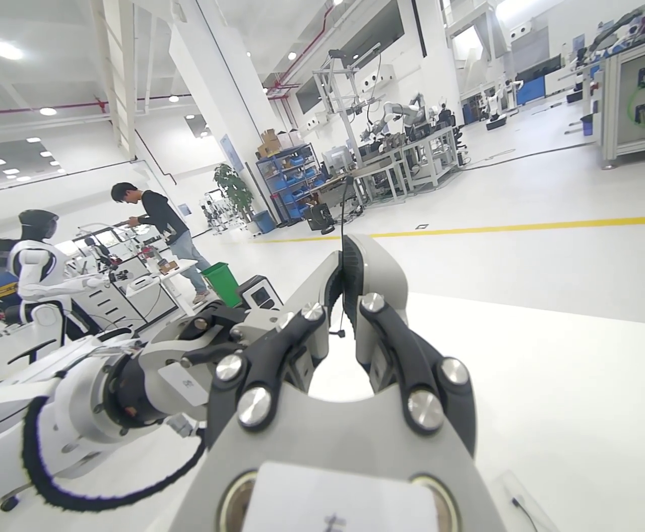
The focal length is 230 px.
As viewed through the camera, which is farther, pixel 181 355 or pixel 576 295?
pixel 576 295

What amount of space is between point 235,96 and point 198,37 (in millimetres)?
794

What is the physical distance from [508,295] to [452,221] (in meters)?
1.235

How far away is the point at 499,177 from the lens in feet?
9.785

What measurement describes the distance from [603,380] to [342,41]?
732.9cm

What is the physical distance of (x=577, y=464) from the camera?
208 mm

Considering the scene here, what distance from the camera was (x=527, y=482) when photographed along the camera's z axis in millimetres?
209

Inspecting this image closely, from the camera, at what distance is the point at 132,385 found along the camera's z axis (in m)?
0.174

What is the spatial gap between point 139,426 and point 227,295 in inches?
97.78

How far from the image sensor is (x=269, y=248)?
4.028 metres

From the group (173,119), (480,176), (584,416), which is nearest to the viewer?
(584,416)

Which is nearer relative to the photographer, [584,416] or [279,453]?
[279,453]

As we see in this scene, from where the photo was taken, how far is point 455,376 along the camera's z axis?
66mm

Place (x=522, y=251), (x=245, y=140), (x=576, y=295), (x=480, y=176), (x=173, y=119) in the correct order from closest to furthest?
(x=576, y=295), (x=522, y=251), (x=480, y=176), (x=245, y=140), (x=173, y=119)

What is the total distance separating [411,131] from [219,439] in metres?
4.210

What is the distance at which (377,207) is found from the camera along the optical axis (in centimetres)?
392.9

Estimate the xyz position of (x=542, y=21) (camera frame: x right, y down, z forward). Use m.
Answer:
(4.098, -4.647, 4.553)

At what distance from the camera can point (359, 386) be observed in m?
0.359

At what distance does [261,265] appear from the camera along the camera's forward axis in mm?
3339

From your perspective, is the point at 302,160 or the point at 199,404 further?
the point at 302,160

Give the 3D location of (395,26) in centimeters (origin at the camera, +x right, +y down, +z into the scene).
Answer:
(123.7, -514.5, 520.0)

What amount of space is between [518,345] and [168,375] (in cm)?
42.0

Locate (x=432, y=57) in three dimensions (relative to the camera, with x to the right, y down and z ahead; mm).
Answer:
(2086, -4393, 5164)
